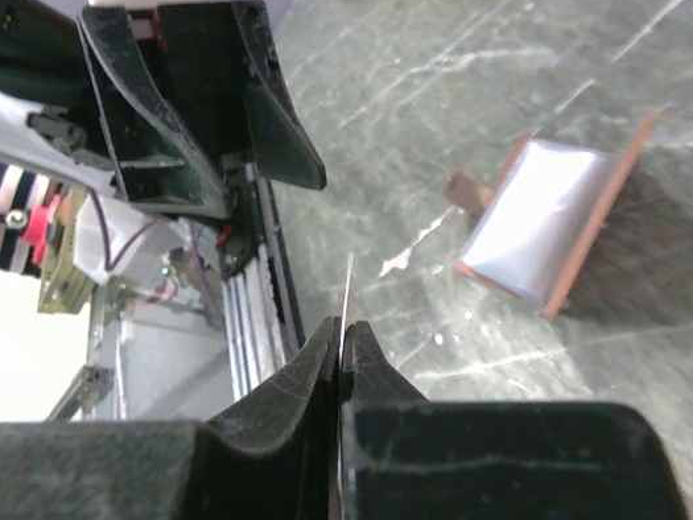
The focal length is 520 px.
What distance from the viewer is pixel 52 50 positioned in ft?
1.038

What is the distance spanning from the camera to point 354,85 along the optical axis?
55.3cm

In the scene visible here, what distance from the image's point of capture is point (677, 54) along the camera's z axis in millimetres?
293

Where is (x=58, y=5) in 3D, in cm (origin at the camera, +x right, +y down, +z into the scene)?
(-39.0, -34.5, 71.6)

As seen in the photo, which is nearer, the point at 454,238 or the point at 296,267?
the point at 454,238

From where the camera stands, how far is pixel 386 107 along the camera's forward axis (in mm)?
498

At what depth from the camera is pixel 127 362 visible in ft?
2.837

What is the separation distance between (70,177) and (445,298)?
415 millimetres

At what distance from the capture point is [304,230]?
54.5 centimetres

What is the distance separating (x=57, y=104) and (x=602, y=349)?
1.196 ft

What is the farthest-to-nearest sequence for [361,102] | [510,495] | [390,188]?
[361,102], [390,188], [510,495]

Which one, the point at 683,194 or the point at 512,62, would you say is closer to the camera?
the point at 683,194

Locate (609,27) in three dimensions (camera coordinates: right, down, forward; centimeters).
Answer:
(17.3, -15.4, 33.3)

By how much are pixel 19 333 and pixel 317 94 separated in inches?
95.35

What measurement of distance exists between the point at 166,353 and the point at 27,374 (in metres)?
1.983

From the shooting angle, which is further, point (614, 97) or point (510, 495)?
point (614, 97)

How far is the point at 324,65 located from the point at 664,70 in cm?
40.5

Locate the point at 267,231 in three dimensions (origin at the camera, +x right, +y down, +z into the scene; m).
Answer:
(-0.091, -0.033, 0.603)

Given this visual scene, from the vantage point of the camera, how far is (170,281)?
2.656ft

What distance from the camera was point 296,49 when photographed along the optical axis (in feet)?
2.260

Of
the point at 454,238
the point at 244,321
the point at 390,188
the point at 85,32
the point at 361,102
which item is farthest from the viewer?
the point at 244,321

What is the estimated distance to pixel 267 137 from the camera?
30.0cm

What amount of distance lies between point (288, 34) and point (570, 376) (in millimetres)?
615
